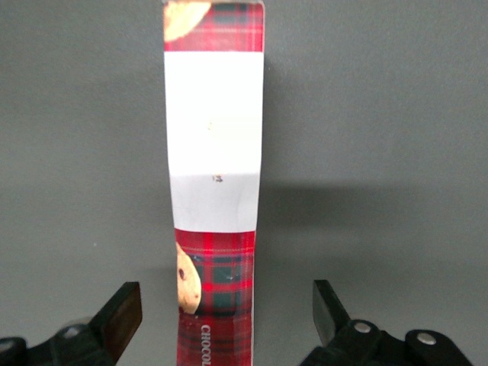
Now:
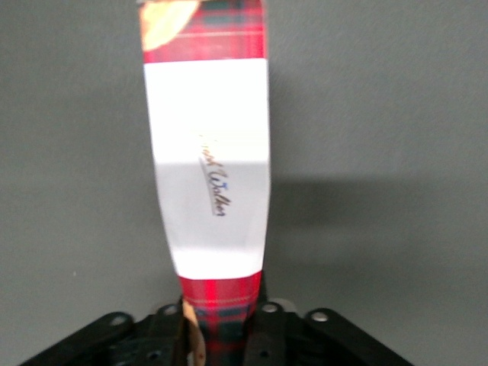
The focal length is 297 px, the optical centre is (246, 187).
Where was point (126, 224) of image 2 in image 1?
[143, 198]
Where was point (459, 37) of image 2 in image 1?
[447, 32]
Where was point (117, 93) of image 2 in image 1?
[139, 78]
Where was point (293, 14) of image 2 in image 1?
[299, 9]
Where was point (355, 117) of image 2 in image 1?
[353, 102]
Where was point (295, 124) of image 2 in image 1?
[299, 108]
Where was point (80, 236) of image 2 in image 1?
[100, 209]
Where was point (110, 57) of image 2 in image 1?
[134, 45]
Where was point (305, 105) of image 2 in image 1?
[308, 91]
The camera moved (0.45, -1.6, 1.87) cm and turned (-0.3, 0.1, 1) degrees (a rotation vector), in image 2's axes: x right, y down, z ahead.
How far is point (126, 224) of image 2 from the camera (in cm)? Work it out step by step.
Match in image 1: (143, 198)
Lens distortion: small
With the camera's turn undone = (143, 198) rotated by (0.3, -0.1, -1) degrees = (143, 198)
Shift in y = 198 - 224 = -26 px
Pixels from centre = 198 - 187 = 11 px
Depth = (focal length × move down - pixels from centre × move ahead) / shift = (297 × (-1.6) - 11 × 1.87) / (-26) = (-475.2 - 20.57) / (-26) = -495.77 / (-26) = 19.1 cm
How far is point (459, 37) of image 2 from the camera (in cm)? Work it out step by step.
Match in image 1: (447, 32)
Lens distortion: small
With the camera's turn undone = (447, 32) rotated by (0.3, -0.1, -1) degrees = (444, 27)
Shift in x = 444 - 459 = -15 px
Pixels from centre = 444 - 246 = 198 px
Depth = (focal length × move right - pixels from centre × move ahead) / shift = (297 × 0.45 - 198 × 1.87) / (-15) = (133.65 - 370.26) / (-15) = -236.61 / (-15) = 15.8 cm
